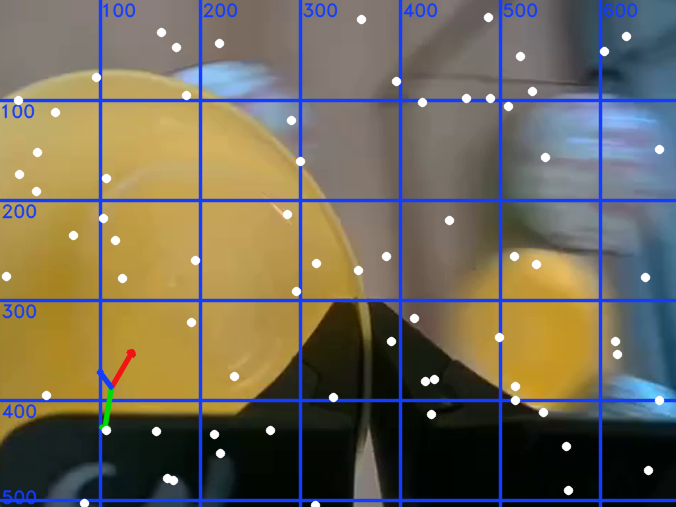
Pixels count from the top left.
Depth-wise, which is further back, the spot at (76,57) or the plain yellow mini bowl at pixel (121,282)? The spot at (76,57).
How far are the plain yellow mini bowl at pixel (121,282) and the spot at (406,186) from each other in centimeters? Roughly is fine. 33 centimetres.
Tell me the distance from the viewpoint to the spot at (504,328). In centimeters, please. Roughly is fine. 38 centimetres.
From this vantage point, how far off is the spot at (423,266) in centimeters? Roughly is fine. 44 centimetres.
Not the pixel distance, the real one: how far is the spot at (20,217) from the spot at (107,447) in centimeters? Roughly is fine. 13 centimetres.
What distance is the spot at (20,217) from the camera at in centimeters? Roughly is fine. 13 centimetres.
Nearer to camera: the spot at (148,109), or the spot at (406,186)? The spot at (148,109).
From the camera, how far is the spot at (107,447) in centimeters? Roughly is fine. 3 centimetres.
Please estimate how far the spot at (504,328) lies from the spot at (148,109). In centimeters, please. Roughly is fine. 34 centimetres.
